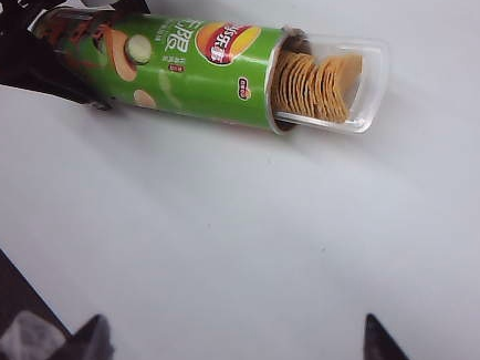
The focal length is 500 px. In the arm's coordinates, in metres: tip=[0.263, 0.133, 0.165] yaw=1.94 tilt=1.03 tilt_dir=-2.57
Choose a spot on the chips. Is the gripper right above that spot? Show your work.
Chips: pixel (313, 81)
Spot straight below the gripper: (388, 354)
Error right in the picture ~ -0.022 m
Error up in the picture ~ 0.138 m
Picture right, in the arm's axes = (cos(yaw), sin(yaw)) = (cos(1.94), sin(1.94)) = (-0.361, 0.933)
Picture up, in the arm's axes = (-sin(yaw), cos(yaw)) = (-0.933, -0.361)
Move = error right * picture right + error up * picture up = -0.022 * (-0.361, 0.933) + 0.138 * (-0.933, -0.361) = (-0.121, -0.070) m
Goal = tip + move = (0.263, 0.133) + (-0.121, -0.070) = (0.142, 0.063) m
Length of the move = sqrt((-0.121)**2 + (-0.070)**2) = 0.140 m
Lined up (within 0.02 m)? 0.140 >= 0.02, so no
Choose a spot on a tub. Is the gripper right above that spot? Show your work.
Tub: pixel (191, 65)
Spot straight below the gripper: (388, 354)
Error right in the picture ~ -0.096 m
Error up in the picture ~ 0.155 m
Picture right, in the arm's axes = (cos(yaw), sin(yaw)) = (cos(1.94), sin(1.94)) = (-0.361, 0.933)
Picture up, in the arm's axes = (-sin(yaw), cos(yaw)) = (-0.933, -0.361)
Move = error right * picture right + error up * picture up = -0.096 * (-0.361, 0.933) + 0.155 * (-0.933, -0.361) = (-0.110, -0.146) m
Goal = tip + move = (0.263, 0.133) + (-0.110, -0.146) = (0.153, -0.013) m
Length of the move = sqrt((-0.110)**2 + (-0.146)**2) = 0.183 m
Lined up (within 0.02 m)? 0.183 >= 0.02, so no
